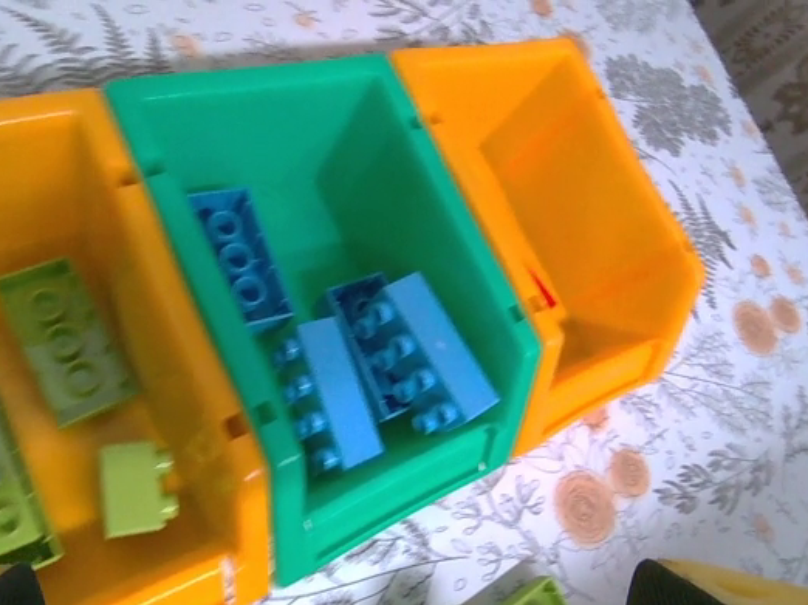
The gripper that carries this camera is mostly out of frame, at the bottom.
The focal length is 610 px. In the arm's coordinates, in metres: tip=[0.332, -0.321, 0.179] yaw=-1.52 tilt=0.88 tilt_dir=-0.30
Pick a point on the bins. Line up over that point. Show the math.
Bins: pixel (349, 517)
Spot straight below the gripper: (195, 593)
Error right in the image: about 0.055 m
Error up in the image: about 0.027 m
Image right, in the arm's axes = (cos(yaw), sin(yaw)) = (cos(-1.52), sin(-1.52)) = (0.051, -0.999)
Image up, in the arm's axes = (-sin(yaw), cos(yaw)) = (0.999, 0.051)
Move = error right * image right + error up * image up = 0.055 * (0.051, -0.999) + 0.027 * (0.999, 0.051) = (0.030, -0.054) m
Target = tip + move = (0.332, -0.321) + (0.030, -0.054) = (0.362, -0.375) m
Length of the move = sqrt(0.030^2 + (-0.054)^2) = 0.062 m
Lined up already (within 0.02 m)? 0.062 >= 0.02, so no
